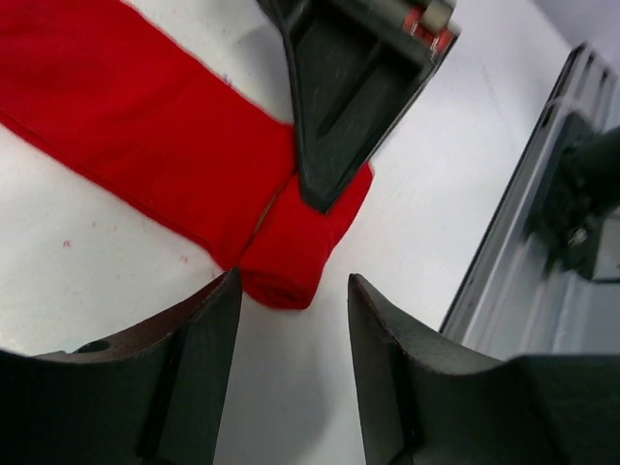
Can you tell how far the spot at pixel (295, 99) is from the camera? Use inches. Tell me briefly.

6.7 inches or so.

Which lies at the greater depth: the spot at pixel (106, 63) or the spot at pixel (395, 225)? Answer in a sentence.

The spot at pixel (395, 225) is deeper.

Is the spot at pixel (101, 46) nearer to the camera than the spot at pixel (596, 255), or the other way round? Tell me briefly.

Should be the spot at pixel (101, 46).

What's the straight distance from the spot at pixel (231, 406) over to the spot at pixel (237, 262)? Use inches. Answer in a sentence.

I'd say 2.3 inches.

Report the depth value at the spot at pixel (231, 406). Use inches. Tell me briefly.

Close to 5.9 inches.

